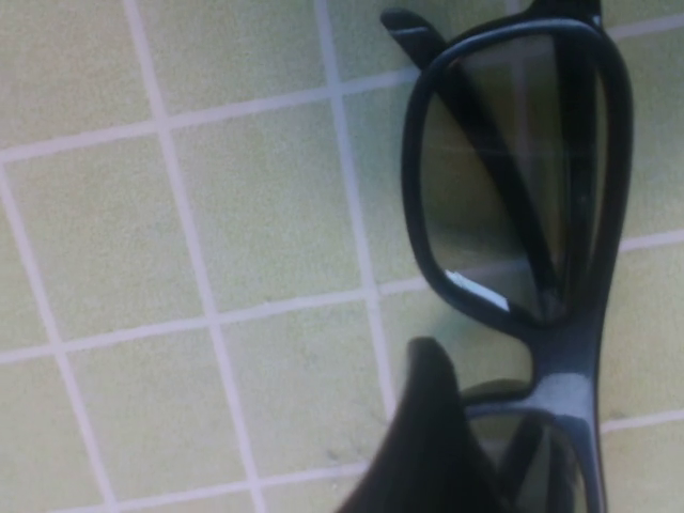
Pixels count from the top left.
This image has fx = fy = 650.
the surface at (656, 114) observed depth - 0.159 m
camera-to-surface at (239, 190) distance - 0.161 m
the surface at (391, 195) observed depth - 0.162 m
